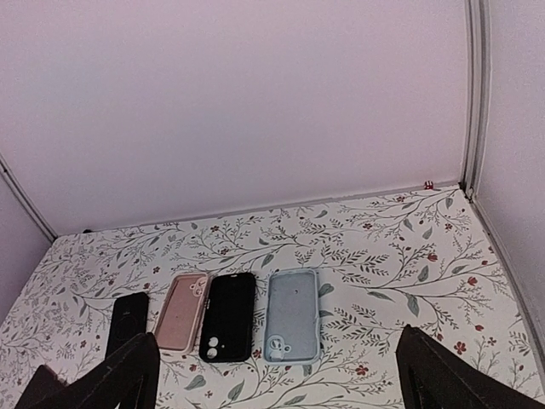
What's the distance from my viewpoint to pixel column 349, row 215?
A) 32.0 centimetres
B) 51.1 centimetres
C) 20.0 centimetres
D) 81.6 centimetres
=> B
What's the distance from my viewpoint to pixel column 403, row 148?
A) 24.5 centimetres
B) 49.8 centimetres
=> B
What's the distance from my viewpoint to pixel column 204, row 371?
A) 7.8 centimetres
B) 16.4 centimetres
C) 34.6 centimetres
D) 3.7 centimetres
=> C
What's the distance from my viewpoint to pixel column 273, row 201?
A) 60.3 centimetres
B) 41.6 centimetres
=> A
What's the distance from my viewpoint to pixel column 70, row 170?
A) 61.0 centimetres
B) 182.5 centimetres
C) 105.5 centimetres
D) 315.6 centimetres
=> A
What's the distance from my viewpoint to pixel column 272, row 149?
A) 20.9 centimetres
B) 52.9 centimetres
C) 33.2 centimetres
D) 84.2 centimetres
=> B
